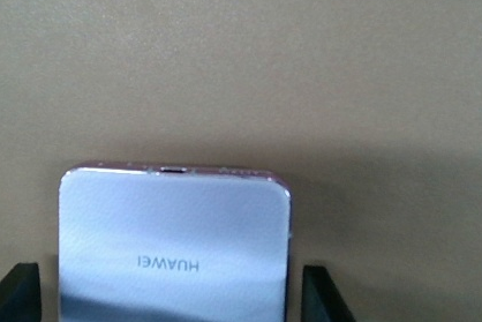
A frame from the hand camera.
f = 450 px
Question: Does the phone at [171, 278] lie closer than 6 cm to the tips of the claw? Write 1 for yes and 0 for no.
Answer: 1

